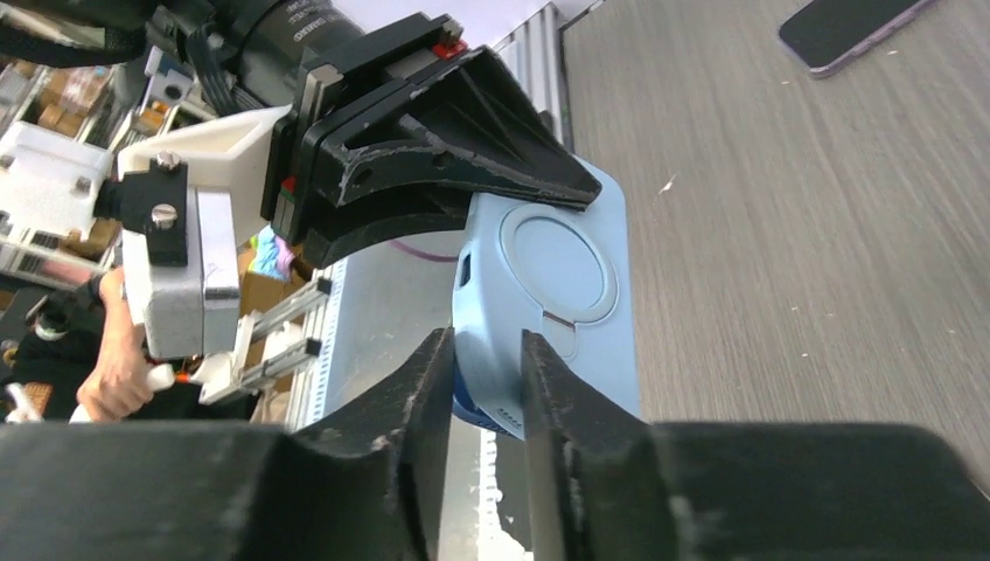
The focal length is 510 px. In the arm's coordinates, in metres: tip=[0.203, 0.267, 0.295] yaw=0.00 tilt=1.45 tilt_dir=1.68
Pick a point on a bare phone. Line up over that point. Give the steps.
Bare phone: pixel (836, 28)
Spot straight below the gripper: (774, 468)
Offset right in the image: about 0.133 m
Offset up in the image: about 0.318 m
Image right, in the arm's axes = (cos(yaw), sin(yaw)) = (cos(0.00), sin(0.00)) = (1.000, 0.000)
Image up, in the arm's axes = (-sin(yaw), cos(yaw)) = (0.000, 1.000)
Move = offset right * image right + offset up * image up = 0.133 * (1.000, 0.000) + 0.318 * (0.000, 1.000) = (0.133, 0.318) m
Target = tip + move = (0.203, 0.267) + (0.133, 0.318) = (0.336, 0.585) m
Distance to move = sqrt(0.133^2 + 0.318^2) = 0.345 m
Lined up already (within 0.02 m)? 0.345 >= 0.02, so no
